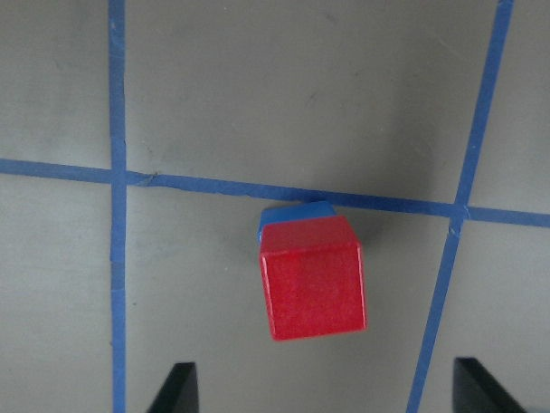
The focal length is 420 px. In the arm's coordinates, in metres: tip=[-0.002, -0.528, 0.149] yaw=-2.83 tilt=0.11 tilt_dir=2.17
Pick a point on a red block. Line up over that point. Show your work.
Red block: at (310, 257)
Going straight down, the gripper lands at: (311, 311)
Gap right in the picture ≈ 0.000 m
Gap up in the picture ≈ 0.029 m
Picture right, in the arm's axes = (cos(yaw), sin(yaw)) = (cos(-2.83), sin(-2.83)) = (-0.952, -0.307)
Picture up, in the arm's axes = (-sin(yaw), cos(yaw)) = (0.307, -0.952)
Move = gap right * picture right + gap up * picture up = 0.000 * (-0.952, -0.307) + 0.029 * (0.307, -0.952) = (0.009, -0.028) m
New position = tip + move = (-0.002, -0.528) + (0.009, -0.028) = (0.007, -0.556) m
Length of the move = sqrt(0.009^2 + (-0.028)^2) = 0.029 m
Lined up before the move (within 0.02 m)? 0.029 >= 0.02, so no
